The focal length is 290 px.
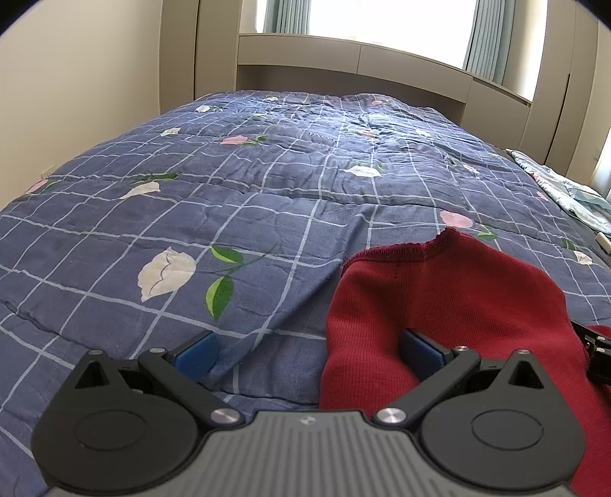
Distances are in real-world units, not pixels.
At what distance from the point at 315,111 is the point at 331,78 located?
3.571 feet

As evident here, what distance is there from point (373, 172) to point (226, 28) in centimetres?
157.3

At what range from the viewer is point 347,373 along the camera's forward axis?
123mm

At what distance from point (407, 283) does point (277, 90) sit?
196.4 cm

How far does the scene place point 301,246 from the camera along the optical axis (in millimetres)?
226

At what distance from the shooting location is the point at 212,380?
5.36 inches

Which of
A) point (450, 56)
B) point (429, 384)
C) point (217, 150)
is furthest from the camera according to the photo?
point (450, 56)

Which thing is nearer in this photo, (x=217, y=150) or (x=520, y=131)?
(x=217, y=150)

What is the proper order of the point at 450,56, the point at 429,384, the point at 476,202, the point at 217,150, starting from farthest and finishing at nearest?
the point at 450,56, the point at 217,150, the point at 476,202, the point at 429,384

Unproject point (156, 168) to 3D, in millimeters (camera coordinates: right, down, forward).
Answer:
(-204, -128, 326)

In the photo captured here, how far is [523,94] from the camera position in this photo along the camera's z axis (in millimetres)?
1243

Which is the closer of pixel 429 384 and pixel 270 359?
pixel 429 384

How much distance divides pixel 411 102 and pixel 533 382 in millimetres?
1839

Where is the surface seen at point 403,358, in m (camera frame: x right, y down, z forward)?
(0.048, 0.048, 0.134)

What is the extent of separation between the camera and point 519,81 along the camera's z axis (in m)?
1.255

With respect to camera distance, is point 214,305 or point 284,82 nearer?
point 214,305

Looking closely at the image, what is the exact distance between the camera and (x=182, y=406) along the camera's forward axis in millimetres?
66

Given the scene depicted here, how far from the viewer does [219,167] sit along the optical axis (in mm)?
337

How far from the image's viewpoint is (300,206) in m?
0.283

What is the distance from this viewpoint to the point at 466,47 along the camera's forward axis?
1.386 metres

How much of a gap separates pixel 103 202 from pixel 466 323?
0.360 m

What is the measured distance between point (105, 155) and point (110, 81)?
1.194m

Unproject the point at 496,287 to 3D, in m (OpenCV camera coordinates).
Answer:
(0.122, 0.015, 0.156)
